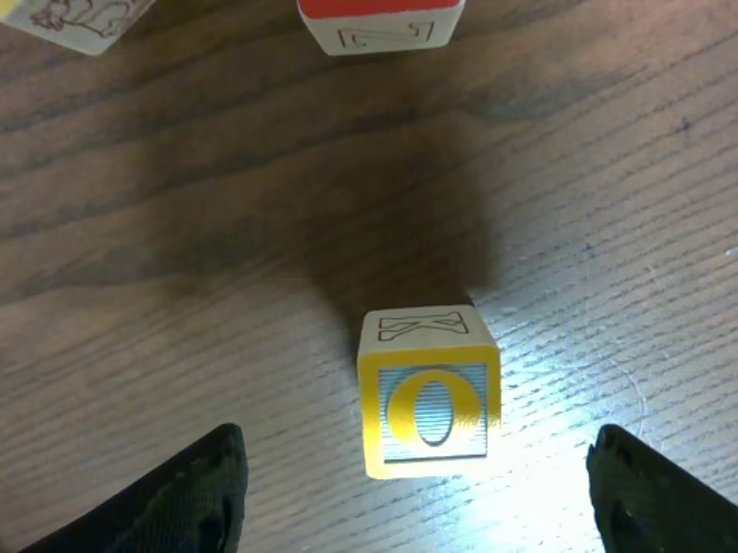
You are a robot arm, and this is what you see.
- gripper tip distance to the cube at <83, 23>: 0.108 m
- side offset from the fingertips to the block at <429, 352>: Right by 0.004 m
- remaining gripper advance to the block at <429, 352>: 0.014 m
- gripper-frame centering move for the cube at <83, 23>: Left by 0.067 m, up by 0.074 m
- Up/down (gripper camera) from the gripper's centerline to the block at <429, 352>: Up
